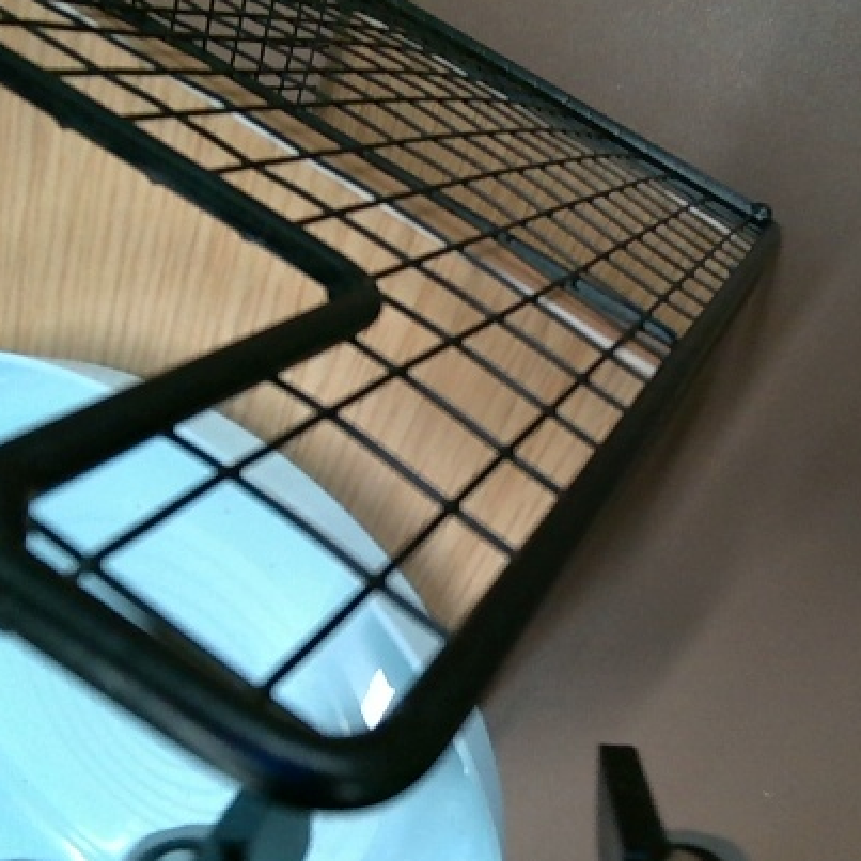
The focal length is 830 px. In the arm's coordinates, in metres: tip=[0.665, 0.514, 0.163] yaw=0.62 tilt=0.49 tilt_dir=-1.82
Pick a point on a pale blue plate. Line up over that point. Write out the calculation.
Pale blue plate: at (212, 558)
Going straight down, the gripper lands at: (457, 787)
Error right in the picture ≈ -0.051 m
Error up in the picture ≈ 0.042 m
Picture right, in the arm's axes = (cos(yaw), sin(yaw)) = (cos(0.62), sin(0.62)) = (0.814, 0.581)
Picture up, in the arm's axes = (-sin(yaw), cos(yaw)) = (-0.581, 0.814)
Move = error right × picture right + error up × picture up = -0.051 × (0.814, 0.581) + 0.042 × (-0.581, 0.814) = (-0.066, 0.005) m
Goal = tip + move = (0.665, 0.514) + (-0.066, 0.005) = (0.599, 0.519) m
Length of the move = √((-0.066)² + 0.005²) = 0.066 m
Lined up already (within 0.02 m)? 0.066 ≥ 0.02, so no
